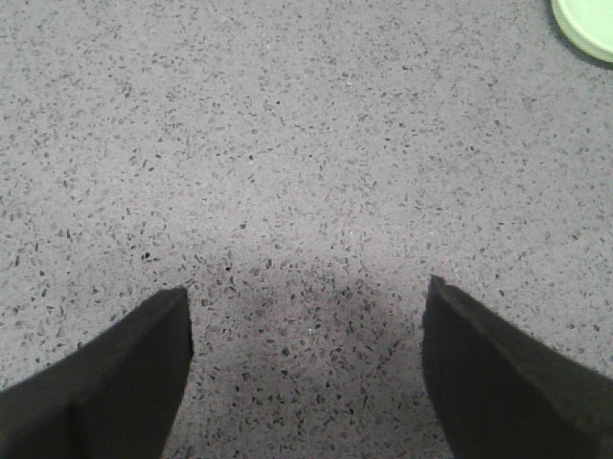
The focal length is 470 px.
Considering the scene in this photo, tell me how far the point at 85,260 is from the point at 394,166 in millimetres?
138

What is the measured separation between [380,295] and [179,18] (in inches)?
6.57

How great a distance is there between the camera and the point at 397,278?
199 millimetres

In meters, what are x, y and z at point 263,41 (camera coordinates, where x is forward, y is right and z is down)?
(0.237, -0.022, -0.084)

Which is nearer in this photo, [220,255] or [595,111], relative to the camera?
[220,255]

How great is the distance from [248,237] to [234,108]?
0.210ft

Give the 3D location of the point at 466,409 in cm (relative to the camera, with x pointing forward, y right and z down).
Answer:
(9.3, 3.1, 4.0)

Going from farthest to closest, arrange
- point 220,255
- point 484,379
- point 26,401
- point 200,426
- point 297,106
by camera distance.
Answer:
point 297,106
point 220,255
point 200,426
point 484,379
point 26,401

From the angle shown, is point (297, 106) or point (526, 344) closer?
point (526, 344)

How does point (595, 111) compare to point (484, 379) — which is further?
point (595, 111)

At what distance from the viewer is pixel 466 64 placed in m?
0.245

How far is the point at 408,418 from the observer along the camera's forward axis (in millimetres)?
179

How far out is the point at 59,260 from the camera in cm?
18.7

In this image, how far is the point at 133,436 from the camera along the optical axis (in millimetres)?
82

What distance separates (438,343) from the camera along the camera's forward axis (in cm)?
10.8

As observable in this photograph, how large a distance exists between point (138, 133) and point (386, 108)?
117 millimetres

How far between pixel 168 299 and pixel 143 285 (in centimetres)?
9.0

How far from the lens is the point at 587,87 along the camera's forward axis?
24.8 centimetres

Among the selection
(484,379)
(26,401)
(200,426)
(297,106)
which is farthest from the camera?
(297,106)

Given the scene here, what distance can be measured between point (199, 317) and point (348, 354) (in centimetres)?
6.0

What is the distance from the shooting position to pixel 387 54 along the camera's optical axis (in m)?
0.241

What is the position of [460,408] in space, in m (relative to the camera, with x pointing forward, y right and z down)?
(0.095, 0.031, 0.040)

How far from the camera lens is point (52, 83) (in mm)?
216
